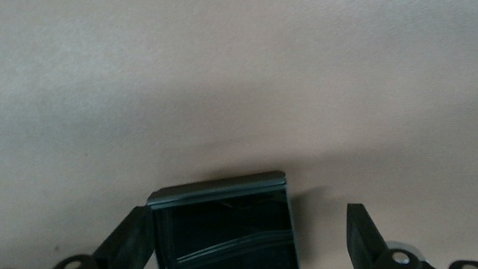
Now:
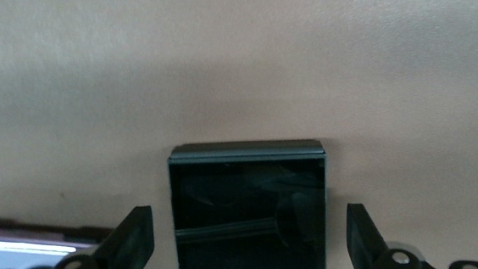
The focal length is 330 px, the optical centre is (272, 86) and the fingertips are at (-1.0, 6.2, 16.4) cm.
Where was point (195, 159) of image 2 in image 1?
[170, 203]
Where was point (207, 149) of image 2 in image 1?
[182, 192]
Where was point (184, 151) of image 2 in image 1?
[161, 196]
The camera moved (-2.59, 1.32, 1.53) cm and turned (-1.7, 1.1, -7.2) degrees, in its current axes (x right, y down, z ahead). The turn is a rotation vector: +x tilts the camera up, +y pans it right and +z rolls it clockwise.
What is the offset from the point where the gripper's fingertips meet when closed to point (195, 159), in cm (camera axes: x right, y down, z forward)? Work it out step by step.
Match in image 1: (170, 203)
Lens distortion: small
Without the rotation = (170, 203) rotated by (1.7, -1.1, 7.2) degrees = (151, 179)
Parallax in x = 151 - 195 = -44 px
Pixels from centre = 151 - 272 = -121 px
Depth = (focal length * move right - pixels from centre * move ahead) / parallax = (330 * (-2.59) - (-121) * 1.53) / (-44) = (-854.7 - (-185.13)) / (-44) = -669.57 / (-44) = 15.2 cm
Right of the camera = (x - centre x) * depth / focal length = (195 - 272) * 15.2 / 330 = -3.5 cm
Down from the camera = (y - centre y) * depth / focal length = (159 - 86) * 15.2 / 330 = 3.4 cm
From the fingertips = (right, down, depth) - fingertips = (-3.5, 3.4, 15.2) - (-1.0, 6.2, 16.4) = (-2.5, -2.8, -1.2) cm
Would closing now pinch that exact spot? no
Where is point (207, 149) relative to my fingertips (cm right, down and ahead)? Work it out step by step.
Match in image 1: (182, 192)
Lens distortion: small
Without the rotation = (182, 192) rotated by (1.7, -1.1, 7.2) degrees = (164, 169)
Parallax in x = 164 - 207 = -43 px
Pixels from centre = 164 - 272 = -108 px
Depth = (focal length * move right - pixels from centre * move ahead) / parallax = (330 * (-2.59) - (-108) * 1.53) / (-43) = (-854.7 - (-165.24)) / (-43) = -689.46 / (-43) = 16.0 cm
Right of the camera = (x - centre x) * depth / focal length = (207 - 272) * 16.0 / 330 = -3.2 cm
Down from the camera = (y - centre y) * depth / focal length = (149 - 86) * 16.0 / 330 = 3.1 cm
From the fingertips = (right, down, depth) - fingertips = (-3.2, 3.1, 16.0) - (-1.0, 6.2, 16.4) = (-2.2, -3.1, -0.4) cm
Would closing now pinch that exact spot? no
